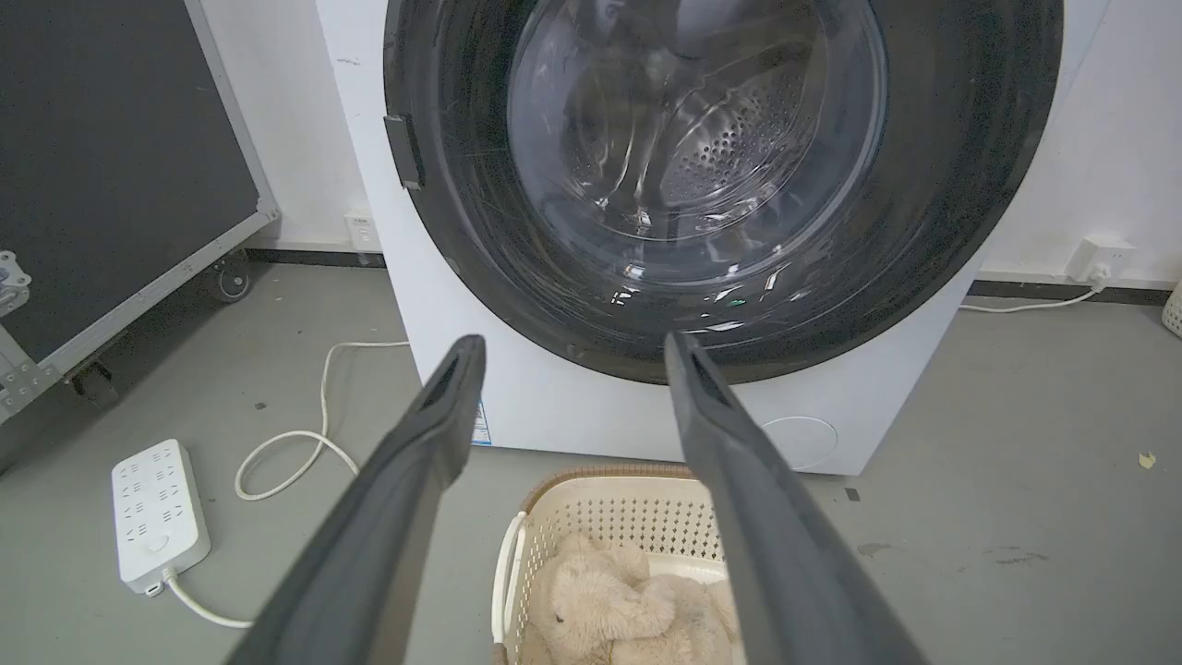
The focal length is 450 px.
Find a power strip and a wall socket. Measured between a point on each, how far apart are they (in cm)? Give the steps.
Power strip: pixel (162, 537), depth ≈ 56.2 cm
Wall socket: pixel (358, 223), depth ≈ 109.4 cm
Offset across the image ≈ 52.1 cm
Depth offset = 109.4 - 56.2 = 53.2 cm
Distance = sqrt(offset across the image^2 + depth offset^2) = sqrt(52.1^2 + 53.2^2) = 74.5 cm
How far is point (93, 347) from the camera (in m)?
0.709
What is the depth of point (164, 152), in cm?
81.1
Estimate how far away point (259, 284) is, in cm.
113.9
